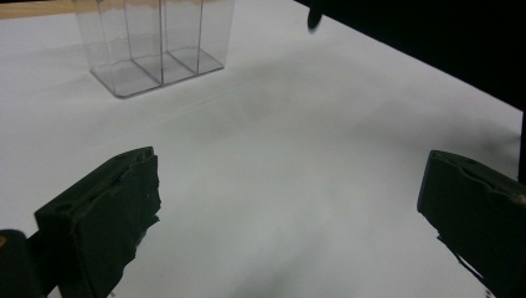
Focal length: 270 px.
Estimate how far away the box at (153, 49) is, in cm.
25.1
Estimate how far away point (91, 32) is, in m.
0.214
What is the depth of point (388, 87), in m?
0.372
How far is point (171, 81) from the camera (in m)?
0.265
